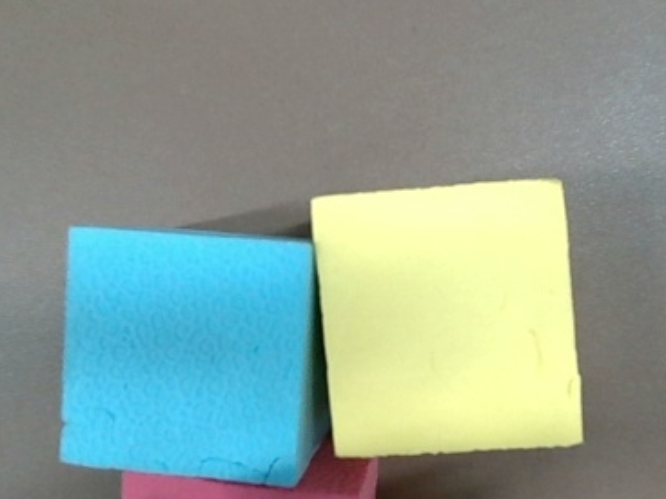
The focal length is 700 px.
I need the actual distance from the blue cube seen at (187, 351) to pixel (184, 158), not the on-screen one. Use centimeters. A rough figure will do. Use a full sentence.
distance from the blue cube seen at (187, 351) to pixel (184, 158) is roughly 8 cm
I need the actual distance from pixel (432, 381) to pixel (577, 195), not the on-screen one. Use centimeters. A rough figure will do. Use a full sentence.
distance from pixel (432, 381) to pixel (577, 195) is roughly 9 cm
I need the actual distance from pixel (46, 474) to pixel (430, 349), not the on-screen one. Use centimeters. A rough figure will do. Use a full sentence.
distance from pixel (46, 474) to pixel (430, 349) is roughly 15 cm
